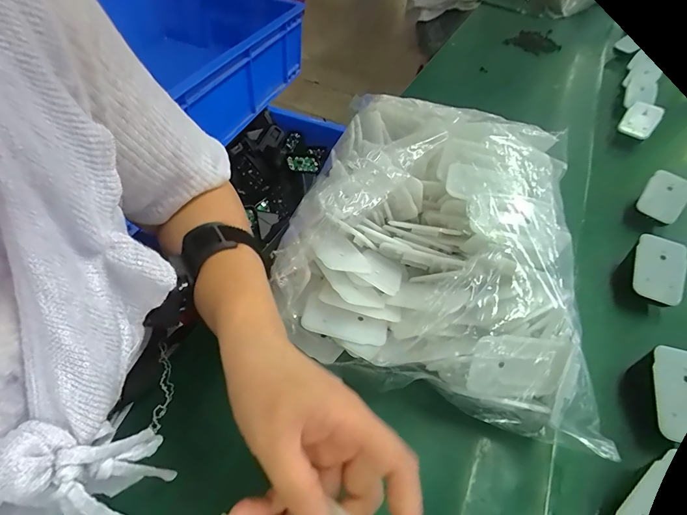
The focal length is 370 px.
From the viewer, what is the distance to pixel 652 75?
1.758 ft

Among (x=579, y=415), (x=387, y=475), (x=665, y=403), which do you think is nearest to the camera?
(x=387, y=475)

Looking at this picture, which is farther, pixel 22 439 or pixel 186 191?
pixel 186 191

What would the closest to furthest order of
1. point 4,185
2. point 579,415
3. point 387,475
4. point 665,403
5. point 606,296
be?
point 4,185 < point 387,475 < point 579,415 < point 665,403 < point 606,296

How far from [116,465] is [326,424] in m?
0.098

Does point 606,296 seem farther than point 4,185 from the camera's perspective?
Yes

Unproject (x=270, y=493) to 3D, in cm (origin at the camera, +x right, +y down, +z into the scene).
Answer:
(-4.0, 13.0, 20.1)

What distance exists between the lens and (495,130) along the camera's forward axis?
12.98 inches

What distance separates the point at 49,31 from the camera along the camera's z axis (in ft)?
0.535

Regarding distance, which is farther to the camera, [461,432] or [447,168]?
[447,168]

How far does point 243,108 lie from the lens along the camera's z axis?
2.259ft

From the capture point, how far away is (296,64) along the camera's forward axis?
786 millimetres

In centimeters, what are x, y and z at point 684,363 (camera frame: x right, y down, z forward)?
(25.4, 7.9, 27.4)

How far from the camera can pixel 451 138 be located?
0.336 meters

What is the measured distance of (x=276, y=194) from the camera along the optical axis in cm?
66.8

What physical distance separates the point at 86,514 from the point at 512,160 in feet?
1.169

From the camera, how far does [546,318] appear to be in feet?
0.833

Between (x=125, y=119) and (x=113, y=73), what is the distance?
0.024 meters

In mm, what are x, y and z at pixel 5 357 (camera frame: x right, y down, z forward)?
(-135, 40, 146)

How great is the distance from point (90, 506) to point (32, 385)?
0.058m

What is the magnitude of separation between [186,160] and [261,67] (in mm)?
503

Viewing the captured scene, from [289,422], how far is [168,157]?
0.638 ft

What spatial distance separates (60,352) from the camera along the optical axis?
14.9 centimetres
